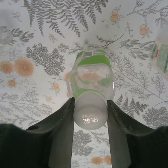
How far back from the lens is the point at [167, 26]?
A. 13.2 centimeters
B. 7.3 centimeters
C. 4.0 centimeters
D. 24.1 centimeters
D.
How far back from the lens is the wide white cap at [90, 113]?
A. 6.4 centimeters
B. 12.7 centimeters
B.
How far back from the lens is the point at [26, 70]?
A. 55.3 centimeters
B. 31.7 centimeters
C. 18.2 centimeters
B.
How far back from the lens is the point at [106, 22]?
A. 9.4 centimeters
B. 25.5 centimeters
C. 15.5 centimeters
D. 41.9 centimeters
B.
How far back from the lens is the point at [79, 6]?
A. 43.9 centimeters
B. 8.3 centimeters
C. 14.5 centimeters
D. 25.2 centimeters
D.
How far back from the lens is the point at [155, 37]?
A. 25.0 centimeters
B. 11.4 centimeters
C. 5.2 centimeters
A.
